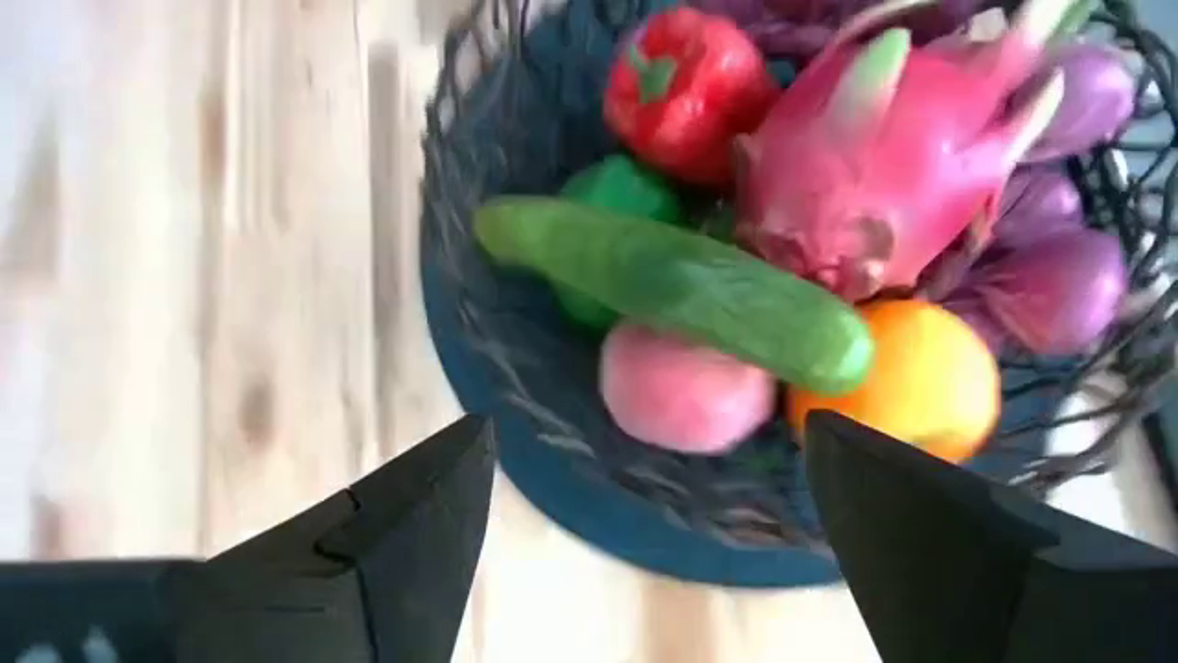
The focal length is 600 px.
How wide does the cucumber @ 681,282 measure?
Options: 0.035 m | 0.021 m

0.035 m

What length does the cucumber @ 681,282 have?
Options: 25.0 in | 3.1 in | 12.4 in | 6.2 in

6.2 in

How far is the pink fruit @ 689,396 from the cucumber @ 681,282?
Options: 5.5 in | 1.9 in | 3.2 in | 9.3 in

1.9 in

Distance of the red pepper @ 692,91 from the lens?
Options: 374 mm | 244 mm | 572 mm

244 mm

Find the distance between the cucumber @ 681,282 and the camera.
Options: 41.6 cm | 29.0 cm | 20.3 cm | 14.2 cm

20.3 cm

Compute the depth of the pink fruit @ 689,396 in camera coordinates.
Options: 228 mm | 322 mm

228 mm

